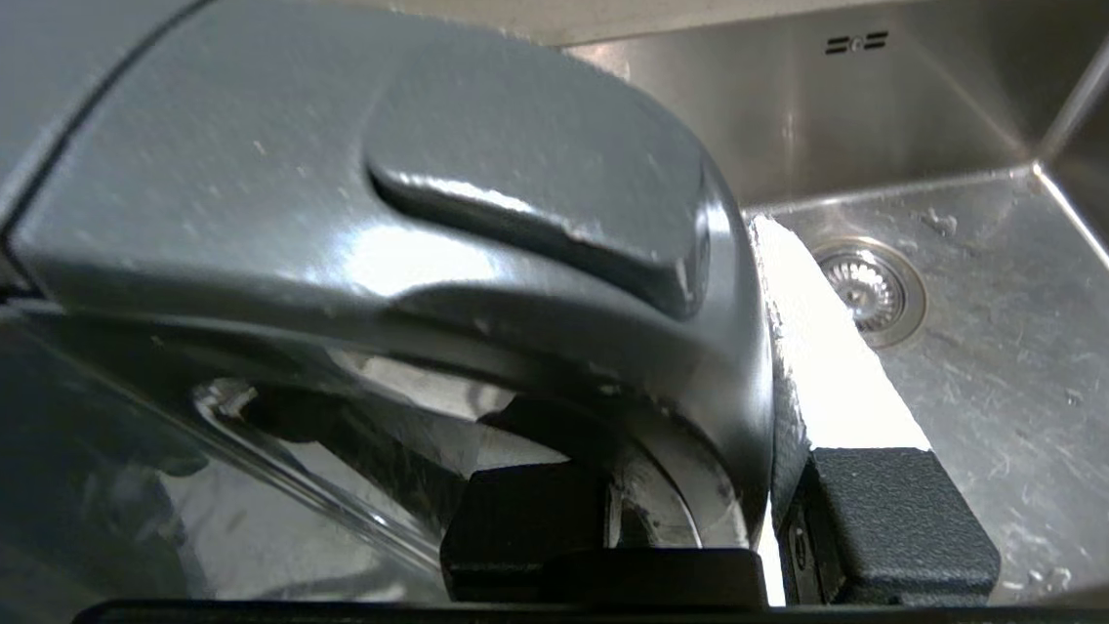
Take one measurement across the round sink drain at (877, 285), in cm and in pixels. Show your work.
Actual size ~ 10.4 cm
Endpoints: (849, 239), (908, 335)
Size in pixels = sqrt((908 - 849)**2 + (335 - 239)**2) = 113 px
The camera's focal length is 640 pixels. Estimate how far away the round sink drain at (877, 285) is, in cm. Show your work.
Depth = focal length * actual size / size in pixels = 640 * 10.4 / 113 = 58.9 cm
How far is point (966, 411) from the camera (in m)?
0.509
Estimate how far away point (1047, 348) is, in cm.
53.7
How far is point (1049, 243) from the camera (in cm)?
59.6
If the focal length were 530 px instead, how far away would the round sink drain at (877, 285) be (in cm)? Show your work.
Depth = focal length * actual size / size in pixels = 530 * 10.4 / 113 = 48.8 cm
